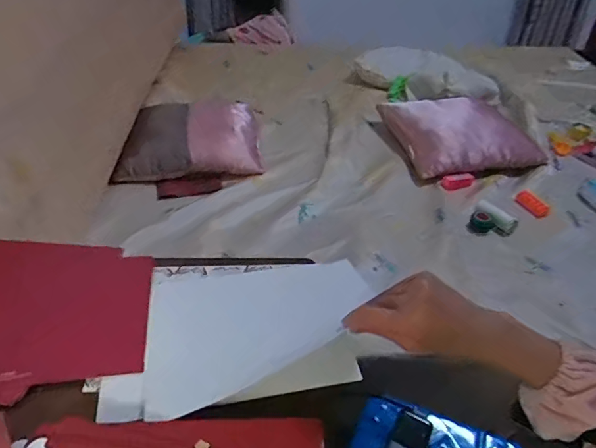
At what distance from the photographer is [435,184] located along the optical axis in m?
1.408

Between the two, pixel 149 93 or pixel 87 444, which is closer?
pixel 87 444

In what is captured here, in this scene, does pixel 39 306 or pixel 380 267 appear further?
pixel 380 267

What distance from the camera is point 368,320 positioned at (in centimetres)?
41.4

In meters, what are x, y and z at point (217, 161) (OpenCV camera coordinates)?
(-0.233, -0.182, 1.339)

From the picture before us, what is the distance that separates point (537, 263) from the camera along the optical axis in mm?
1123

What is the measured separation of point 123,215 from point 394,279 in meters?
0.711

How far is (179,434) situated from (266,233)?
0.860 m

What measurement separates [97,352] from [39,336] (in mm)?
68

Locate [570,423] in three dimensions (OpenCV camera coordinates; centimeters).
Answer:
(23.0, 16.8, 39.0)

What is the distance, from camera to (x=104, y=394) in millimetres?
452

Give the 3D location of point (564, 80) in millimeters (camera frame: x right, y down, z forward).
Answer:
(1234, -667, 2146)

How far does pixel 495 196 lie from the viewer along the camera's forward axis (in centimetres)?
130.2

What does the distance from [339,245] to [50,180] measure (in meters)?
0.659

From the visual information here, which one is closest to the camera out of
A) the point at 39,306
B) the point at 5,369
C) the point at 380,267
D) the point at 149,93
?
the point at 5,369

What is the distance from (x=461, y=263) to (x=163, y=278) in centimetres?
75.3

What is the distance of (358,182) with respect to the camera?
1.431 meters

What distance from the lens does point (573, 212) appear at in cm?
130.4

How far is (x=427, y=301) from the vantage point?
0.392 metres

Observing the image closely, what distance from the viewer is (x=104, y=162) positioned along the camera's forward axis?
1.221m

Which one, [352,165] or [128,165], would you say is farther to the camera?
[352,165]

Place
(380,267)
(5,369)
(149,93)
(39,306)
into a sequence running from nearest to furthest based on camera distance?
(5,369) < (39,306) < (380,267) < (149,93)

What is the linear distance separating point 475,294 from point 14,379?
89.4 centimetres
